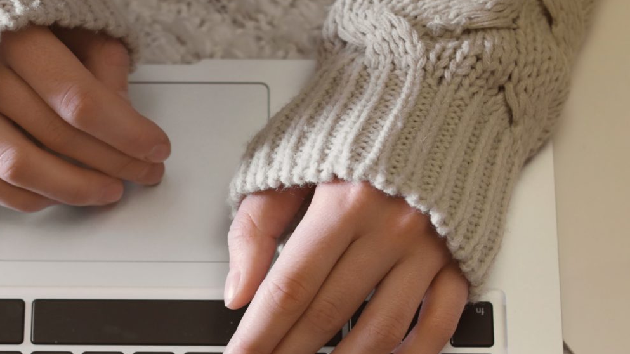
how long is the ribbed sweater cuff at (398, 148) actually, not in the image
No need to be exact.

92 mm

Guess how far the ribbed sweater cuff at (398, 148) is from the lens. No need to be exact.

554 mm

